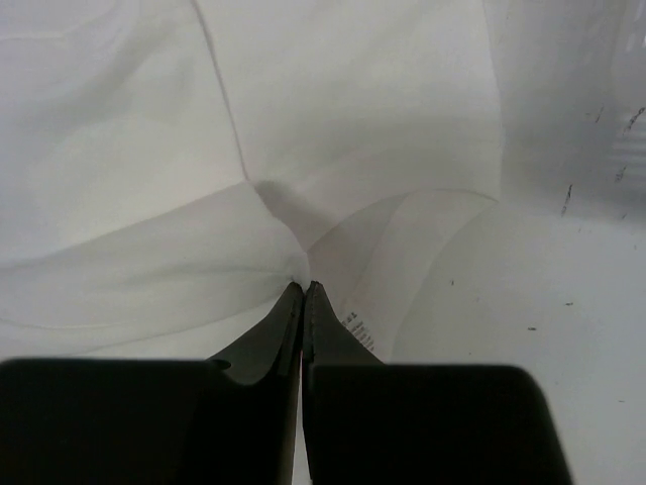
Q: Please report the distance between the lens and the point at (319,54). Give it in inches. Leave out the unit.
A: 6.5
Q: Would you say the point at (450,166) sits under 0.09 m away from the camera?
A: No.
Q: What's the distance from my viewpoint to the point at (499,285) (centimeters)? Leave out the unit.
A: 19.8
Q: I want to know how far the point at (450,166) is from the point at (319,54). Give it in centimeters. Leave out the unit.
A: 7.5
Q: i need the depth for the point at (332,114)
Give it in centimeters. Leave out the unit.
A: 17.2
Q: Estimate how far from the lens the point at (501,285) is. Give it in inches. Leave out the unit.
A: 7.8
